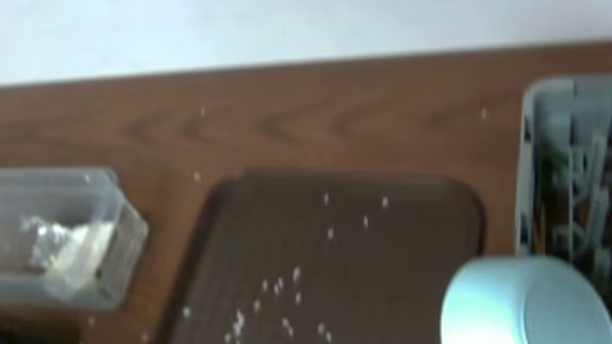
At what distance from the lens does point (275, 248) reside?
0.61 meters

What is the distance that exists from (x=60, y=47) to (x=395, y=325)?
62.8 centimetres

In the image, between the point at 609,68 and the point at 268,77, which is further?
the point at 268,77

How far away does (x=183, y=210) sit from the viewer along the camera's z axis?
677mm

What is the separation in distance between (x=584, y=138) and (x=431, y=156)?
0.15 metres

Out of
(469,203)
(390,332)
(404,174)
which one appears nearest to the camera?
(390,332)

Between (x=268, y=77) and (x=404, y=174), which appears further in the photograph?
(x=268, y=77)

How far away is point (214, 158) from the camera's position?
712 millimetres

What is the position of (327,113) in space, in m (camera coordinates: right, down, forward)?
(0.025, -0.069, 0.700)

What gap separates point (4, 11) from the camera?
803 millimetres

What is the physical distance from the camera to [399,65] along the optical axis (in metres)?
0.71

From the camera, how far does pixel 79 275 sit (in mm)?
564

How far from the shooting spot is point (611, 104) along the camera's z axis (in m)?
0.51

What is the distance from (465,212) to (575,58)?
0.22 metres

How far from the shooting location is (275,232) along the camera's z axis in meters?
0.62

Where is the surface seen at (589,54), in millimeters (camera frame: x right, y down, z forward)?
(303, -126, 635)

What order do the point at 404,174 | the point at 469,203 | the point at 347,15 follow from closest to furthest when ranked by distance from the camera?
the point at 469,203 → the point at 404,174 → the point at 347,15

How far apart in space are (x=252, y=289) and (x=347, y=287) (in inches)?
3.89

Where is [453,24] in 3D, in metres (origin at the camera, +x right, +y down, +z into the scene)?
(0.165, -0.166, 0.664)

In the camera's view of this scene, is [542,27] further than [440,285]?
Yes

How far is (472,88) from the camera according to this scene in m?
0.66

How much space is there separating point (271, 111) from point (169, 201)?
16.7cm

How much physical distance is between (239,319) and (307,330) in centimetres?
7.3
